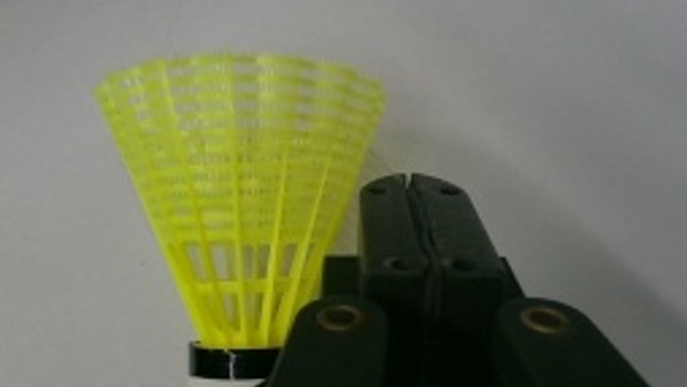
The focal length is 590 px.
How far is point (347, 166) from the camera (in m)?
0.112
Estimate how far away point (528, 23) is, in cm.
16.4
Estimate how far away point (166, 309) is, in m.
0.155
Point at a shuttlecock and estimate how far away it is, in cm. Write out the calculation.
Pixel: (242, 207)
Edge pixels: (151, 228), (374, 137)
Apparent span = √((374 − 151)² + (228 − 137)²) = 241 px
Actual span ≈ 5.1 cm
Distance = focal length × actual span / apparent span = 590 × 5.1 / 241 = 12.5 cm
